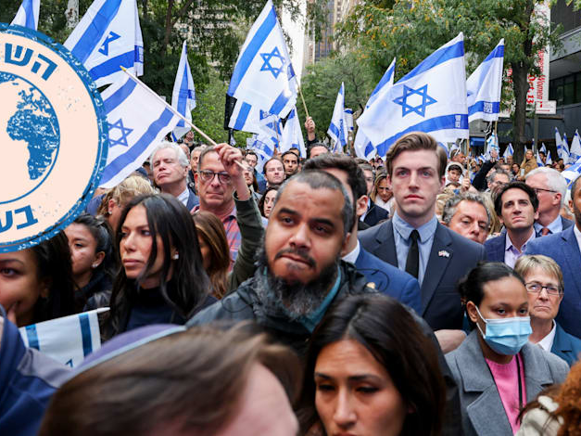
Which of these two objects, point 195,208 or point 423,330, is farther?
point 195,208

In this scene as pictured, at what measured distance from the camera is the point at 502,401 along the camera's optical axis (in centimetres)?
318

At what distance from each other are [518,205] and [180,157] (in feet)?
9.75

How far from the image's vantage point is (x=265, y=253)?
2790mm

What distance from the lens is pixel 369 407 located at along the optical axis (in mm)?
2225

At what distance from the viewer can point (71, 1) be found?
37.4 feet

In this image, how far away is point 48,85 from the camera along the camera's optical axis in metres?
2.20

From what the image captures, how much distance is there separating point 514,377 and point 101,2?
6.51 meters

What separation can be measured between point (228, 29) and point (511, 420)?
25309 mm

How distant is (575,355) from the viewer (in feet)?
12.8

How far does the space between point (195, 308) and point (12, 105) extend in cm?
138

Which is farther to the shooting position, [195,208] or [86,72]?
[195,208]

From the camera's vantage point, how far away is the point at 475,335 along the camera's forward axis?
3.45 metres

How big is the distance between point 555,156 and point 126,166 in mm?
37766

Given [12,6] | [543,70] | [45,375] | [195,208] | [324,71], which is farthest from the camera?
[324,71]

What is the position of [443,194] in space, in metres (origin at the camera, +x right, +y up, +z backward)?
(1.69, 0.26, -7.42)

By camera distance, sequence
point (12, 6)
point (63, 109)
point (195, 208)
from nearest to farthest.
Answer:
point (63, 109) < point (195, 208) < point (12, 6)

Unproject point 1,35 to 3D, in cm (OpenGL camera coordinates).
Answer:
(-91, 58, -215)

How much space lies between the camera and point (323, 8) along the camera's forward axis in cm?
2682

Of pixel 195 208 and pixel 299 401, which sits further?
pixel 195 208

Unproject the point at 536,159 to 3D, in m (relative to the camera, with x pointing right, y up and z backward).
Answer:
(6.92, 1.65, -18.77)

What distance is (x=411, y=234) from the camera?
4.09 m

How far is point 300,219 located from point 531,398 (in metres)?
1.48
